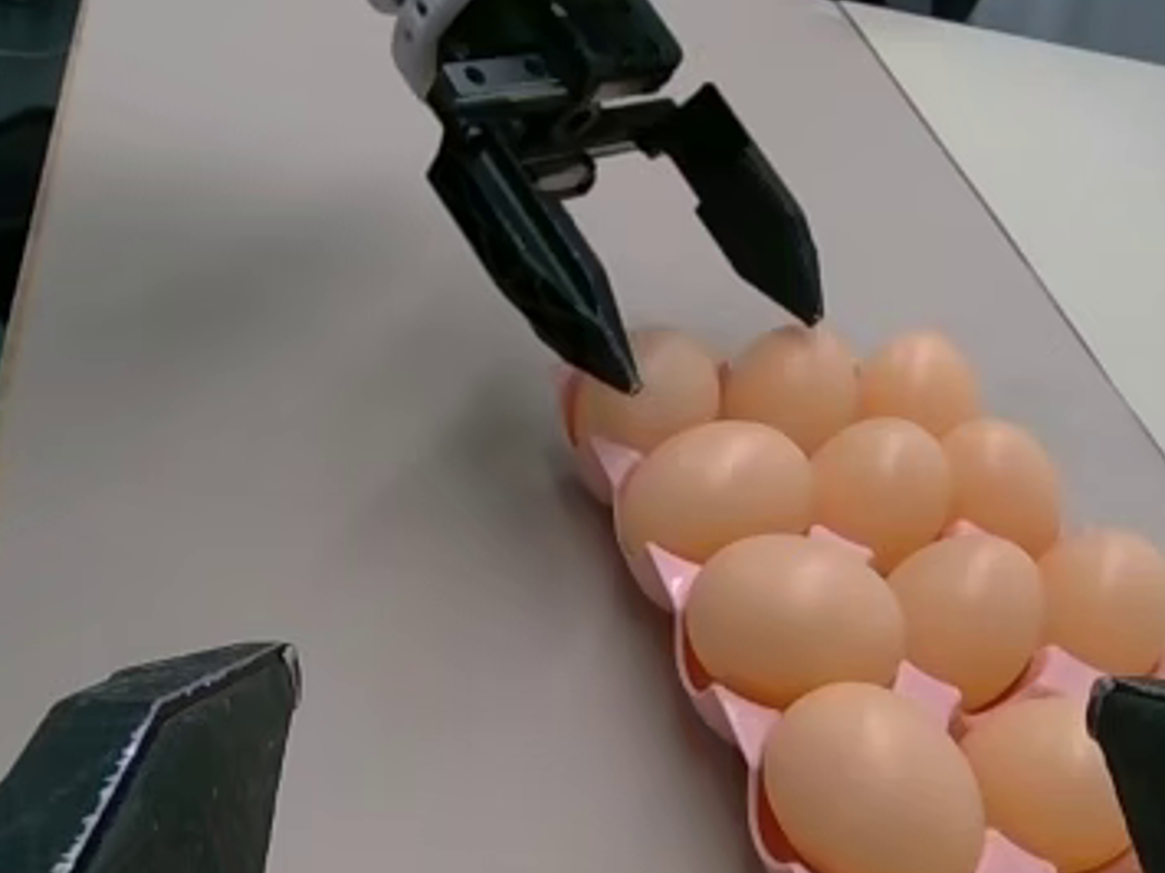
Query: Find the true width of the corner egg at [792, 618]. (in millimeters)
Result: 46 millimeters
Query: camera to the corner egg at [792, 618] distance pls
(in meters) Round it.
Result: 0.28 meters
